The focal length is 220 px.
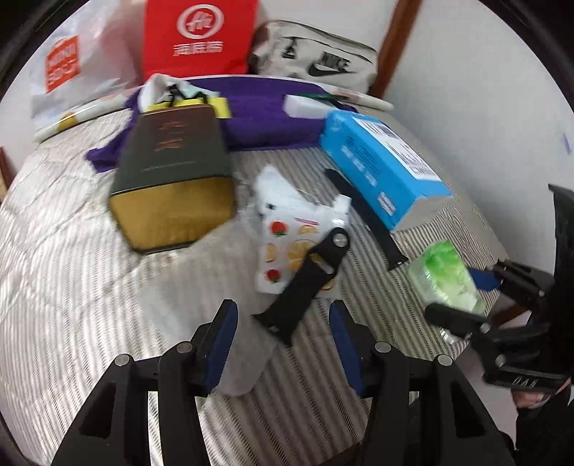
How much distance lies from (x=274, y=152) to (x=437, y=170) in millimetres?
369

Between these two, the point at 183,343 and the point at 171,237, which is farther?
the point at 171,237

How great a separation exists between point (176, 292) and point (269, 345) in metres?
0.070

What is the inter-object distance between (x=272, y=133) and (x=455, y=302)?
23.8cm

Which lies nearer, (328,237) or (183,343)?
(183,343)

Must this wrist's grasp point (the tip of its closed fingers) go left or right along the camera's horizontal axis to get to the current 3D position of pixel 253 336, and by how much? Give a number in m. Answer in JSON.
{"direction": "left", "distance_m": 0.019}

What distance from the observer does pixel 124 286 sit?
0.407ft

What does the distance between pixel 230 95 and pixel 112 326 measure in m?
0.382

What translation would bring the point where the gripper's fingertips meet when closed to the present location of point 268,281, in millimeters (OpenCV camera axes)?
(-10, -13, 15)

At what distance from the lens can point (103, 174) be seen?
17.5 cm

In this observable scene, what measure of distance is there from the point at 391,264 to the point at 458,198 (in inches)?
12.09

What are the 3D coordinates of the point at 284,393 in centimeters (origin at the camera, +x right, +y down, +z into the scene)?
(0.1, 8.7, 11.3)

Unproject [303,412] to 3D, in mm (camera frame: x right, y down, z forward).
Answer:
(12, 100, 108)

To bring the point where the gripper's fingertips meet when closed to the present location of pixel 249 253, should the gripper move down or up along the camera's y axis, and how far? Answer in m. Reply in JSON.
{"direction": "up", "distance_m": 0.031}

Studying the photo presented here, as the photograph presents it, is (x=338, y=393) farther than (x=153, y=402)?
Yes

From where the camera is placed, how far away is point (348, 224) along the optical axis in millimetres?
196

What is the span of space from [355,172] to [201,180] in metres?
0.173

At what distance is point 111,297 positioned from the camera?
0.384 feet

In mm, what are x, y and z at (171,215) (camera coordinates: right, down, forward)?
(-69, -21, 122)

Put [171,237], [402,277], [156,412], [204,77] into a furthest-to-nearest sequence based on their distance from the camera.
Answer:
[204,77], [402,277], [171,237], [156,412]

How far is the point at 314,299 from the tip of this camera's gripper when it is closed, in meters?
0.031

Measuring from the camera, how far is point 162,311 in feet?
0.403

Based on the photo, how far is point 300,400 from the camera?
0.112 meters

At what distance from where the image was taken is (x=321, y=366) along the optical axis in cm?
12.6

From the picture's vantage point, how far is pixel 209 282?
14.2 centimetres

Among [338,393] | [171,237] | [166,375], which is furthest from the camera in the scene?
[171,237]

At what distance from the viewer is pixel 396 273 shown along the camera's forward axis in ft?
0.601
